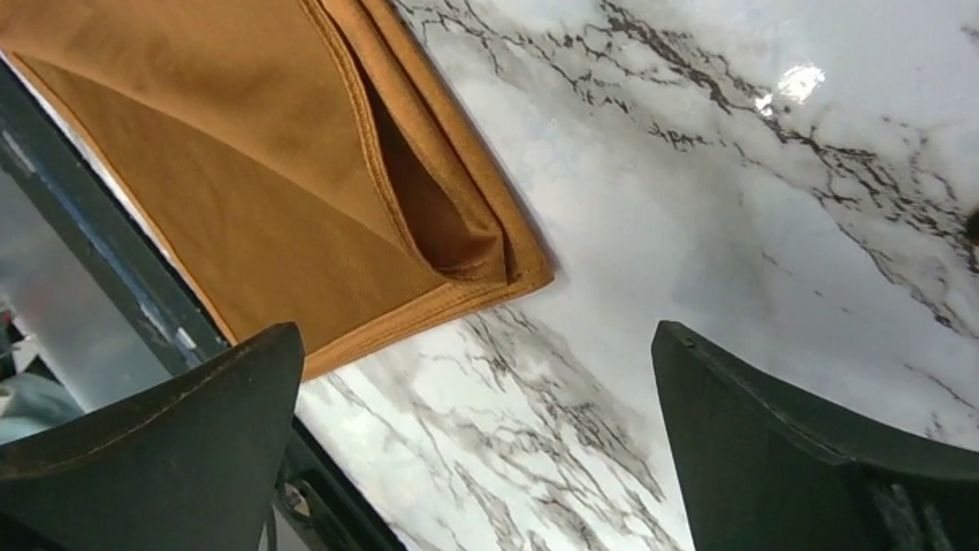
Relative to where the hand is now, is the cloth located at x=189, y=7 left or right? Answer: Left
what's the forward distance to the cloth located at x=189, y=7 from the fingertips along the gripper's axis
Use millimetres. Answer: Approx. 128 millimeters
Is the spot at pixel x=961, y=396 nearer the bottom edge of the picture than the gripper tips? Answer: Yes
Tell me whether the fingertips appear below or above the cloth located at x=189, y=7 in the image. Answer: Below
